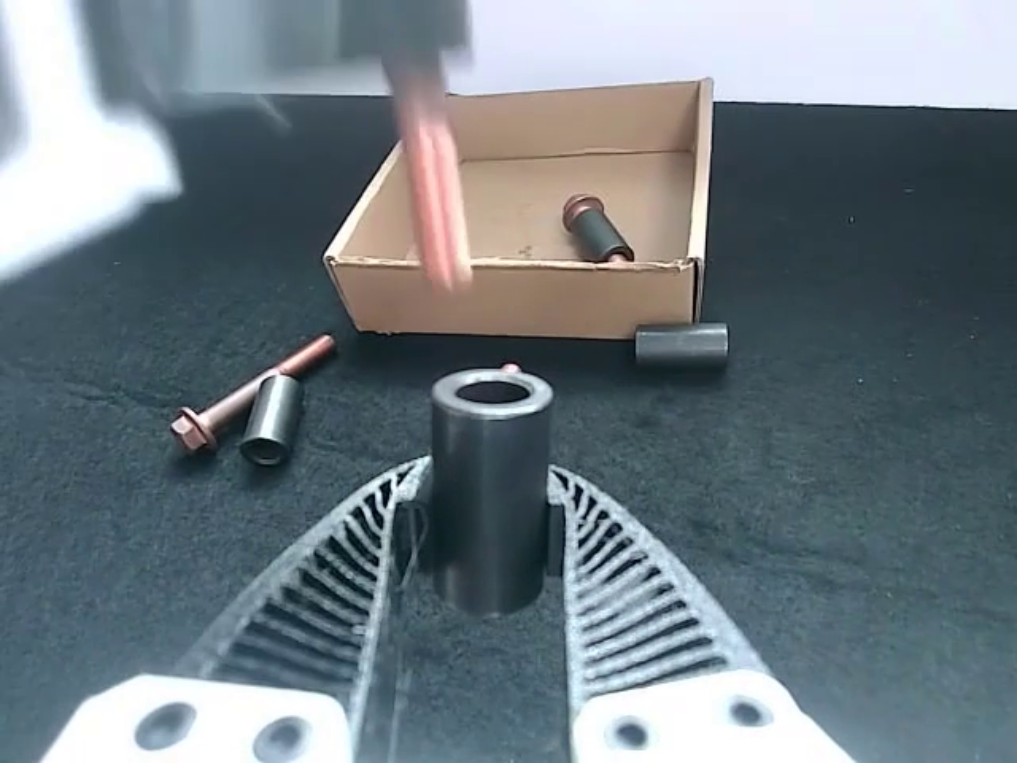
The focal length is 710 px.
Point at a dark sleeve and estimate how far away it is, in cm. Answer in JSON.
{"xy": [493, 485], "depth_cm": 11.6}
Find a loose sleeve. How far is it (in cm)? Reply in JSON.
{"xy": [685, 344], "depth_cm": 27.3}
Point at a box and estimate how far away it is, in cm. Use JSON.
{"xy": [509, 299], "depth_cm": 29.0}
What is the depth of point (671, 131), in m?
0.39
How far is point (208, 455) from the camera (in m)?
0.29
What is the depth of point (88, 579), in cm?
25.2
